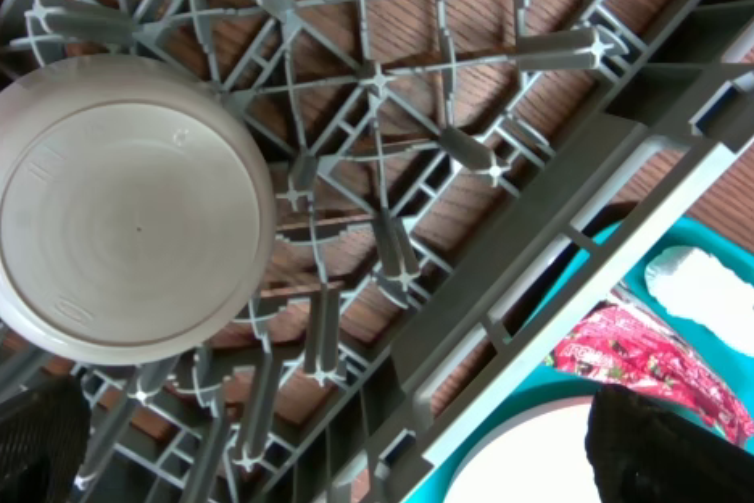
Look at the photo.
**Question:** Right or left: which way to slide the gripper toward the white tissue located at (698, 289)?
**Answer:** The side of the gripper that the white tissue located at (698, 289) is on is the right.

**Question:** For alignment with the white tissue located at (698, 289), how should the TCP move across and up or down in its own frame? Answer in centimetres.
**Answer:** The sideways and vertical offset from the gripper's axis to the white tissue located at (698, 289) is 18.6 cm to the right and 7.9 cm down.

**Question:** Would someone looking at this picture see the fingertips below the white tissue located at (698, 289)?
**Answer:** Yes.

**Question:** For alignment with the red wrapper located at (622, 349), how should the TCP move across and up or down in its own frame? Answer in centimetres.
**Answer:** To line the gripper up with the red wrapper located at (622, 349) in its own frame, it should move 16.1 cm to the right and 12.4 cm down.

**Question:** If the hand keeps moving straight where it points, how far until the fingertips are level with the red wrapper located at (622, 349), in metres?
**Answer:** The gripper's remaining advance to be level with the red wrapper located at (622, 349) is 0.163 m.

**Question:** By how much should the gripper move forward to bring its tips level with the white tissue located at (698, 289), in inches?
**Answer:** In the pointing direction, the distance still to close between the jaws and the white tissue located at (698, 289) is 6.1 in.

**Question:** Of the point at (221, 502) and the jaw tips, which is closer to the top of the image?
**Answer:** The jaw tips are closer to the top edge than the point at (221, 502).

